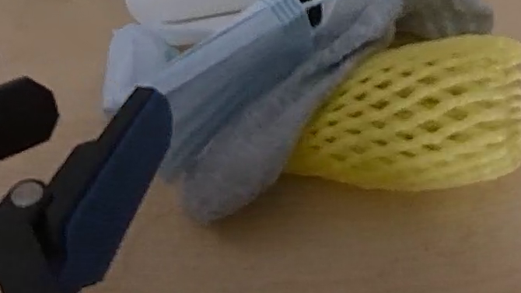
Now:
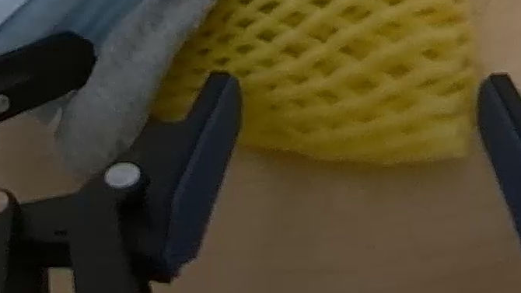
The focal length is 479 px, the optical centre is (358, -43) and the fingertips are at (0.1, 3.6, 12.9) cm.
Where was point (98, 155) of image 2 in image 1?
[239, 194]
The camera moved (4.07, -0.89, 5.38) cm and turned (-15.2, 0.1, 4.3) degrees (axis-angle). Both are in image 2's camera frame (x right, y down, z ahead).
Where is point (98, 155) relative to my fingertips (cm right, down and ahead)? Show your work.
In image 1: (239, 194)
Lens distortion: too large to triangulate
Depth by eye ≈ 12.0 cm
Right of the camera ≈ -7.9 cm
Down from the camera ≈ 6.0 cm
From the fingertips = (right, down, depth) − fingertips = (-7.9, 6.0, 12.0) − (0.1, 3.6, 12.9) = (-8.0, 2.4, -0.9) cm
Between the fingers? no
